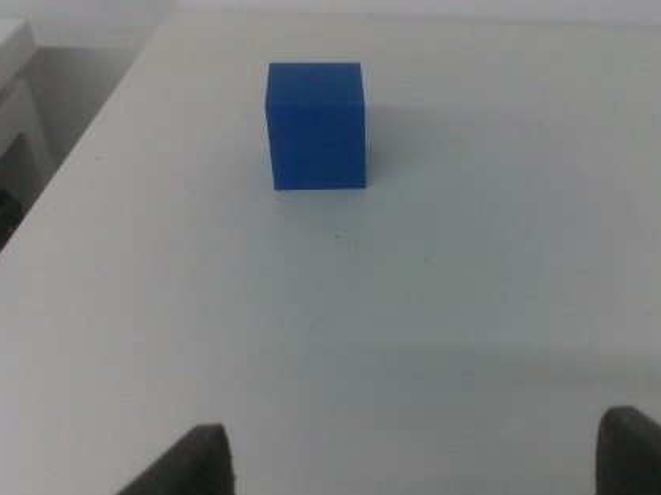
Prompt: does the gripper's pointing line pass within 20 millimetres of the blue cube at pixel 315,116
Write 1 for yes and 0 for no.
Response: 0

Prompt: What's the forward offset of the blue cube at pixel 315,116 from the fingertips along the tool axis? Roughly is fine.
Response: 27 centimetres

